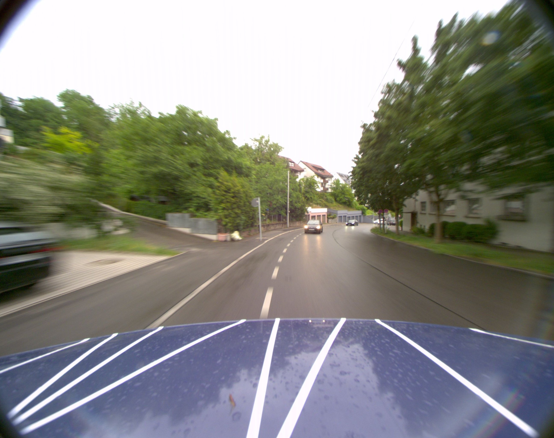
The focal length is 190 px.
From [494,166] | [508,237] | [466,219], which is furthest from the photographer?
[466,219]

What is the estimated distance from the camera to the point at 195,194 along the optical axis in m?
13.6

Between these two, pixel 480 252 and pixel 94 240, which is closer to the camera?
pixel 94 240

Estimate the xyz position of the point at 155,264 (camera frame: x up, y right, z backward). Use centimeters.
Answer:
(-150, -425, -674)

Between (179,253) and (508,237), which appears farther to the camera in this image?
(508,237)

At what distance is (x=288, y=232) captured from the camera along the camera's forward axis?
2128 cm

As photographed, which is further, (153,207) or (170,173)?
(153,207)

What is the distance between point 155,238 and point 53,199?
459cm

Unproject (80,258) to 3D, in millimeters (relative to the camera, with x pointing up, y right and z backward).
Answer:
(-1339, -7031, -6934)

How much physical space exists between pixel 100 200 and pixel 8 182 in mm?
2391

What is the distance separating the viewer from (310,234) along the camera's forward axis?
2025 centimetres

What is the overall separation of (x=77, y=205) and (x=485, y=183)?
16.6 meters

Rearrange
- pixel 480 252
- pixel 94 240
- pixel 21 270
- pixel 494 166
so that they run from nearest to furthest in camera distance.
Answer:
pixel 21 270 < pixel 494 166 < pixel 94 240 < pixel 480 252

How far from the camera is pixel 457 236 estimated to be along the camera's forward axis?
14.6 m

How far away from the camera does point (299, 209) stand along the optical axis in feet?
109

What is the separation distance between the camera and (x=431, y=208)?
68.2 ft

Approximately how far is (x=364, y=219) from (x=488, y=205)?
6301 centimetres

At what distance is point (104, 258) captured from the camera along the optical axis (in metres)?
7.04

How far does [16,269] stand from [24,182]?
6273mm

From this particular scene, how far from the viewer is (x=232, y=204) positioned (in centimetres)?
1310

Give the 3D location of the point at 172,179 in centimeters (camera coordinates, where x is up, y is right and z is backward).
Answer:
(334, -857, -1581)

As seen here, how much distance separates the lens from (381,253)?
966cm

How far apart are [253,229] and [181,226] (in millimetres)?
5994
